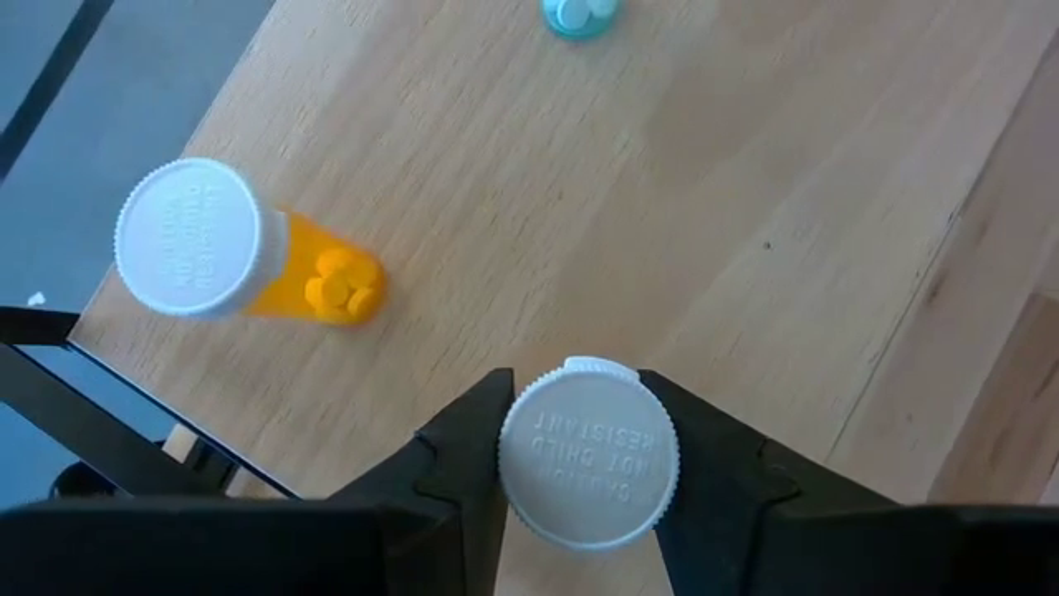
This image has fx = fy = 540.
Jaw opening for the white cap near [589, 452] (m)?
Probably around 0.026 meters.

